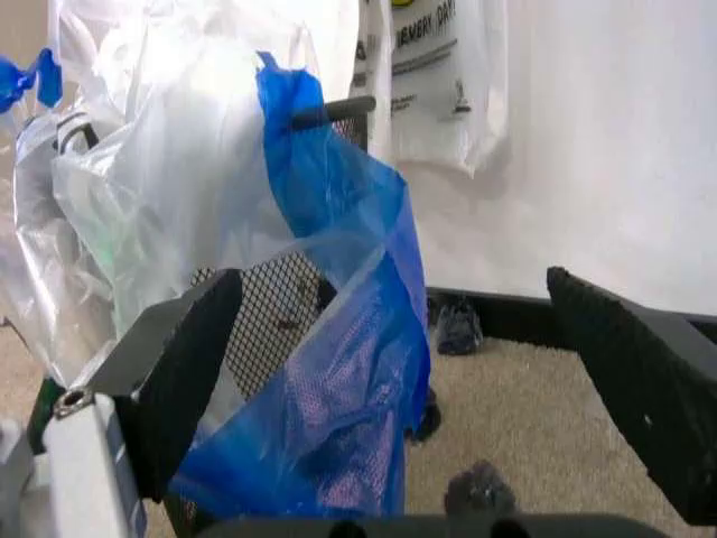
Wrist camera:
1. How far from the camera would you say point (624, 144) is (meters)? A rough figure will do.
0.38 m
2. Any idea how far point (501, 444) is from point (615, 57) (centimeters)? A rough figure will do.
32 cm
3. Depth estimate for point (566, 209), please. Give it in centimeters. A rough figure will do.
42 cm
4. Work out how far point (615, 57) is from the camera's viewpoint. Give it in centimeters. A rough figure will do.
36 cm
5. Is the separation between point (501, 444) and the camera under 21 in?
yes
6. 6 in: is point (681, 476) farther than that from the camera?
no
